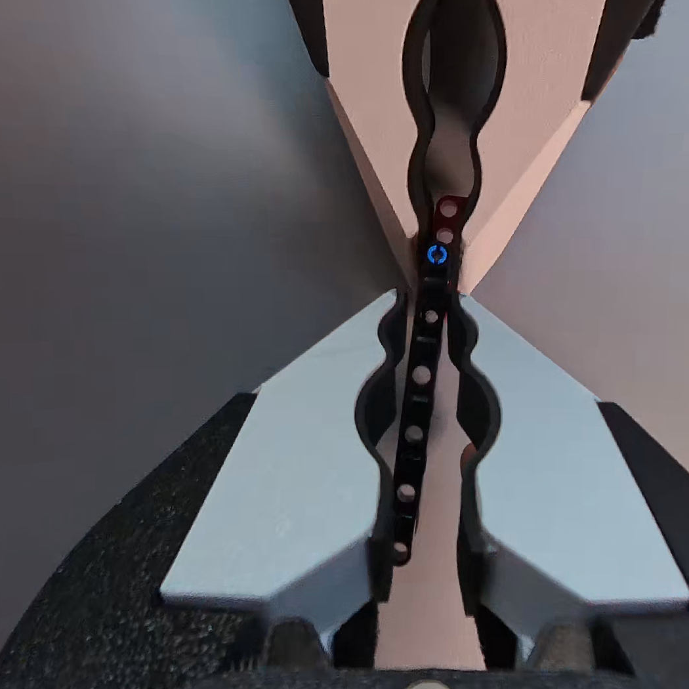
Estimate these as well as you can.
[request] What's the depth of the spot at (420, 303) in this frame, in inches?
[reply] The camera is 5.5 in from the spot at (420, 303).
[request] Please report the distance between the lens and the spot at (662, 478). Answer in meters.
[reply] The spot at (662, 478) sits about 0.072 m away.
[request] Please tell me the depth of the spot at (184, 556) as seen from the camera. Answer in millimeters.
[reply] It's about 72 mm away.
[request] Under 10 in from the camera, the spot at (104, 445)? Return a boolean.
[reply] True
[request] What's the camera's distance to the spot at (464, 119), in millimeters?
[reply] Roughly 174 mm from the viewpoint.
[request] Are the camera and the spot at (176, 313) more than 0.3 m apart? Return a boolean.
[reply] False
